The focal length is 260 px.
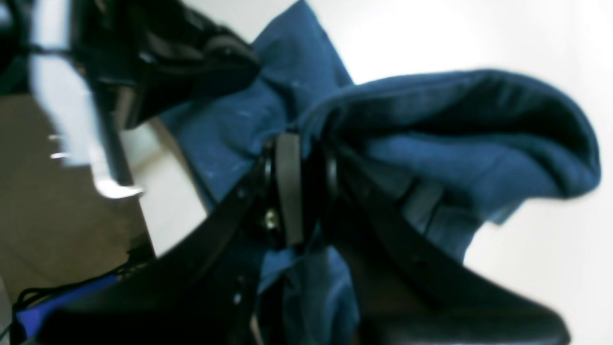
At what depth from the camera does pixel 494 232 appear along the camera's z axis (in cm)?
22.2

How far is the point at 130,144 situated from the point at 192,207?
0.072 meters

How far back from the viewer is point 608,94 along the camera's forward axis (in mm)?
225

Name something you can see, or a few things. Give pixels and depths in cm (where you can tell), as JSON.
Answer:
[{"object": "dark navy-blue cotton t-shirt", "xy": [431, 144]}, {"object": "smooth white table", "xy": [527, 39], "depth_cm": 21.8}]

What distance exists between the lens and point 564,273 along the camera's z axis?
9.02 inches

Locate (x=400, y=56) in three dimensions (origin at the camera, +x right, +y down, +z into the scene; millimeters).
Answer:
(76, -95, 213)

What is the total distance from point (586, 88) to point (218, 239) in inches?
12.65

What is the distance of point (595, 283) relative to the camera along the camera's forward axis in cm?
23.2

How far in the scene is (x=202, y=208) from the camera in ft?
0.718

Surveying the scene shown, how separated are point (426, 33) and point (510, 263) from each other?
20.7 cm

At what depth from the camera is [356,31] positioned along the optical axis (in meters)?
0.211

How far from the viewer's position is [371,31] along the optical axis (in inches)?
8.34

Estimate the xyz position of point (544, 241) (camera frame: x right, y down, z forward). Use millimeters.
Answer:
(208, 60, 227)

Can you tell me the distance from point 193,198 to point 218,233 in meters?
0.169

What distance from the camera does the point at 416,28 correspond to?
0.700 ft
